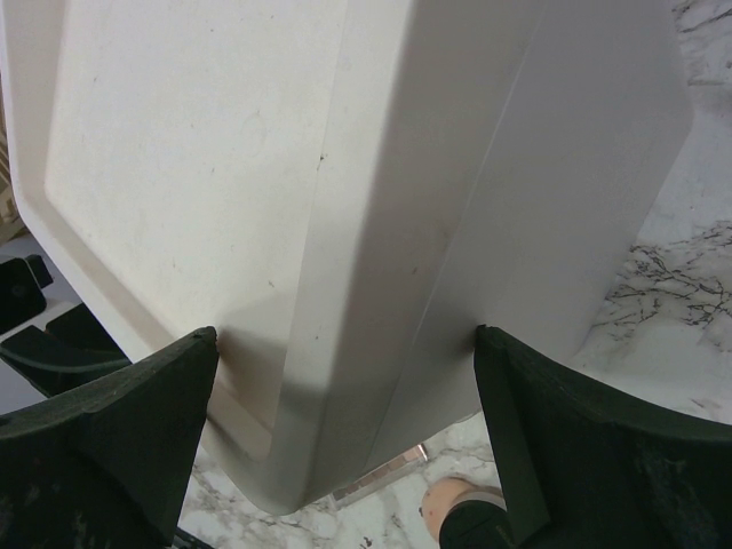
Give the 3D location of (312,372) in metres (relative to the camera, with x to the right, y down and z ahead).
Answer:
(-0.012, 0.020, 0.096)

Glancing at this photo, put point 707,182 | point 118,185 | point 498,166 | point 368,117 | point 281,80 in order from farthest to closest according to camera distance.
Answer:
point 707,182 > point 118,185 > point 281,80 > point 498,166 > point 368,117

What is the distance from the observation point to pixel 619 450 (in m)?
0.064

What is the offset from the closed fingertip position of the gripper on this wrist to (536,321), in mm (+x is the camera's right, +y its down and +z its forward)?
(75, -1, 36)

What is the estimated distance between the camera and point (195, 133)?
0.155 m

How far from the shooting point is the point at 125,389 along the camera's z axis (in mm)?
91

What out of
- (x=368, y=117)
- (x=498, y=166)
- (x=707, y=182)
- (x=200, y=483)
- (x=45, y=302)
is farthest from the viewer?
(x=200, y=483)

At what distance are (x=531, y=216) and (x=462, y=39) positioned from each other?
67 mm

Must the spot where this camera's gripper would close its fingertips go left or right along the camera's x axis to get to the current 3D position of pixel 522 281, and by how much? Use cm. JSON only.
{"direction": "right", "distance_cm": 5.7}

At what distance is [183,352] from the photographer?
0.384 ft

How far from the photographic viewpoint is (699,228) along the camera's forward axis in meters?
0.261

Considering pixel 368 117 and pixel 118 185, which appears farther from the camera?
pixel 118 185

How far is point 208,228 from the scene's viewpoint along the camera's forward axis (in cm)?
15.2

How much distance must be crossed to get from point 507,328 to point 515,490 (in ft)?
0.200

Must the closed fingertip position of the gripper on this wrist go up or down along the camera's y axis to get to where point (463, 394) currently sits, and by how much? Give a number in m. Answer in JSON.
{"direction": "down", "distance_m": 0.022}

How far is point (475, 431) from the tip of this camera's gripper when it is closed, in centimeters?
24.6

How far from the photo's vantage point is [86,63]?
208 mm

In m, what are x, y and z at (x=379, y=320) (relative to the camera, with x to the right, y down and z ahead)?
(0.002, 0.009, 0.096)

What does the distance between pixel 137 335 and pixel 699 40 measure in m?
0.337

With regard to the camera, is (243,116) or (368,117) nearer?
(368,117)

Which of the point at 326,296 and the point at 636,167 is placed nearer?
the point at 326,296

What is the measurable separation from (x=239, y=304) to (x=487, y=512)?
0.264m

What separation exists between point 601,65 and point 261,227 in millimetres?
107

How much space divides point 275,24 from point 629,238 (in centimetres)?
23.0

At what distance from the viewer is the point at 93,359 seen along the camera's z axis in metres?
0.253

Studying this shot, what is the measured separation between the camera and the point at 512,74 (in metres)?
0.091

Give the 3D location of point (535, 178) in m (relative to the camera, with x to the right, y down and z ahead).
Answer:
(0.045, -0.027, 0.121)
